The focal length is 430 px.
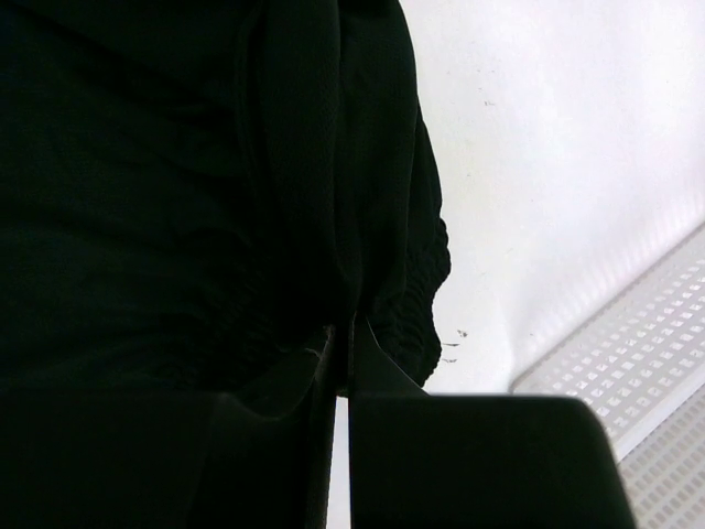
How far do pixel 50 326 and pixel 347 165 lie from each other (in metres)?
0.140

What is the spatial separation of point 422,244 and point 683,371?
20.9 cm

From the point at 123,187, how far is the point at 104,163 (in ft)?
0.038

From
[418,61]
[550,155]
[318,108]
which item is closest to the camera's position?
[318,108]

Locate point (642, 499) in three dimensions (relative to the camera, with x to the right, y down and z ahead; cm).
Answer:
(28.6, 24.3, 43.6)

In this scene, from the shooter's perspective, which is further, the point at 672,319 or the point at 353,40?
the point at 672,319

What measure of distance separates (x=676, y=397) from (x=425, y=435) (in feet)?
1.025

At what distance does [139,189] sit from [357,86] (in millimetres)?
100

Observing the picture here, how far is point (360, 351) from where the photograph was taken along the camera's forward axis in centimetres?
10.3

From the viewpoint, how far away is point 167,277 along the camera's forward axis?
0.194m

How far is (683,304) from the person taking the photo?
1.081 ft

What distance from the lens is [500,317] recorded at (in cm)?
32.5

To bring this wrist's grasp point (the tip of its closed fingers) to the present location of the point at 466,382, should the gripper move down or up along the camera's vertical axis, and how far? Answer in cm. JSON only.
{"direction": "down", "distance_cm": 7.5}

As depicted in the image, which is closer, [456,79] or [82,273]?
[82,273]

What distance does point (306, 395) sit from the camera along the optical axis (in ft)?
0.253

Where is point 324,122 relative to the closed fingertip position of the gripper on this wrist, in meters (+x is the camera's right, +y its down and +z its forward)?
(-0.008, -0.070, 0.009)

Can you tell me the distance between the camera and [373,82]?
0.175 meters

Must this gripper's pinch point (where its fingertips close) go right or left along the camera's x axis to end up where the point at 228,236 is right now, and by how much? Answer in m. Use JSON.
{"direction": "left", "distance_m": 0.054}

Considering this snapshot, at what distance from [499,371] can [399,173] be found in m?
0.231

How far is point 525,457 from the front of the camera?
0.031 meters

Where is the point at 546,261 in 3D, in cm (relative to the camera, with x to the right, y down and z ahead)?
(13.9, 0.0, 32.5)

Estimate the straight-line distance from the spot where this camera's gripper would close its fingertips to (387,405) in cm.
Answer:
11.6

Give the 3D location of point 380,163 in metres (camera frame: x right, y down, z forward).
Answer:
(0.007, -0.040, 0.178)

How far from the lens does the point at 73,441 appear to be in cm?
3.2

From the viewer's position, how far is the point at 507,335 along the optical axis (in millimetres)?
336

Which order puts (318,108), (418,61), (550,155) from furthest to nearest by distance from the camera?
(550,155) > (418,61) > (318,108)

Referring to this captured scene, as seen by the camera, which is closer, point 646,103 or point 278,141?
point 278,141
